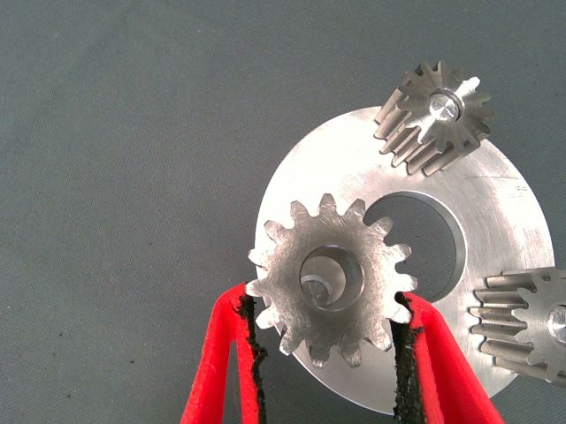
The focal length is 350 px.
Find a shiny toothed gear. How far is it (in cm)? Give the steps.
Position in the image: (317, 315)
Edge pixels: (315, 366), (342, 214)
Size in pixels = sqrt((342 - 315)**2 + (366 - 214)**2) = 154 px
Real size ~ 3.6 cm
Distance = focal length * real size / size in pixels = 350 * 3.6 / 154 = 8.2 cm
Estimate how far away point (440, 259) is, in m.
0.155
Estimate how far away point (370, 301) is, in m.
0.081
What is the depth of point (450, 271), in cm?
15.4
